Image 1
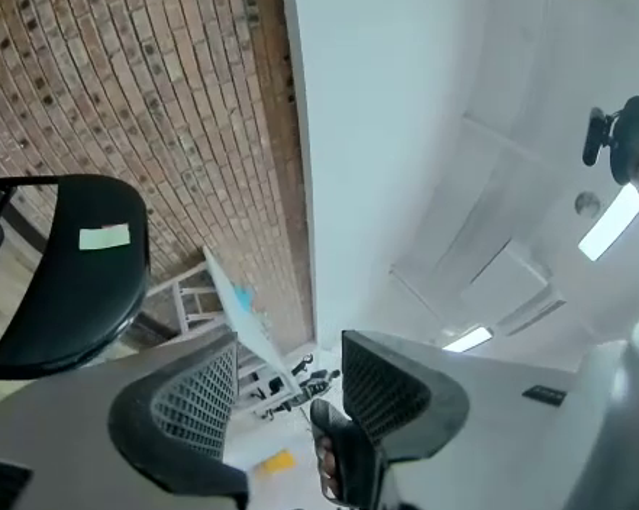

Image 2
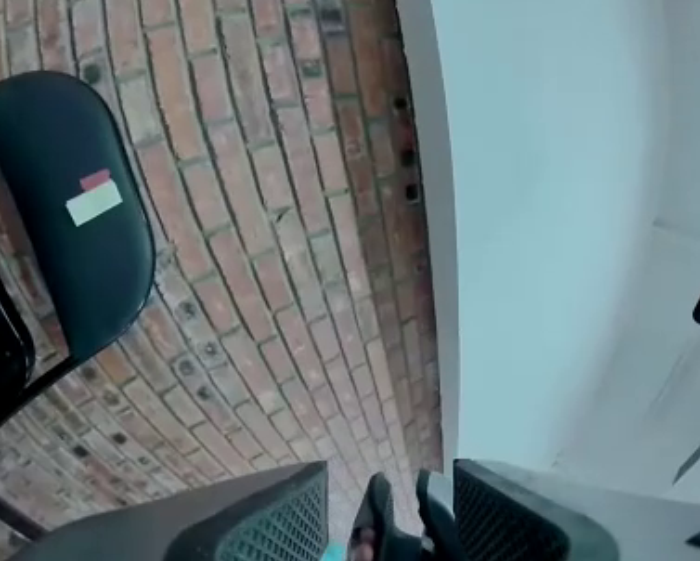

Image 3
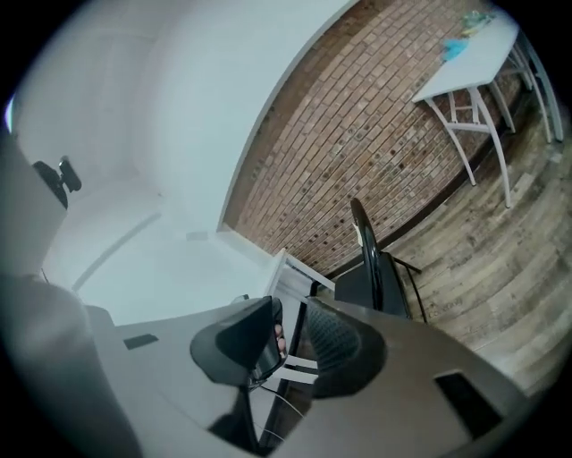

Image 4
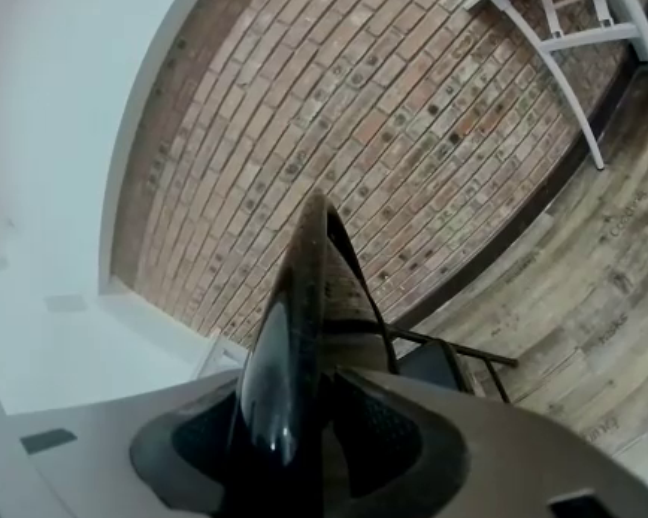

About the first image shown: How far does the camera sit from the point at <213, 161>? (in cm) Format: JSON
{"answer_cm": 83.2}
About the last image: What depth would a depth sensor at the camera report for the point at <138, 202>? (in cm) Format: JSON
{"answer_cm": 74.8}
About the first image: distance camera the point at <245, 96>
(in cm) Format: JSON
{"answer_cm": 71.1}
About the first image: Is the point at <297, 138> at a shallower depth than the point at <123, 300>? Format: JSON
{"answer": false}
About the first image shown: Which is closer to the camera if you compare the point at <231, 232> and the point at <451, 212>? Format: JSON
{"answer": "point at <231, 232>"}
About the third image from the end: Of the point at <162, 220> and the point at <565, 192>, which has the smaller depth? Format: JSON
{"answer": "point at <162, 220>"}
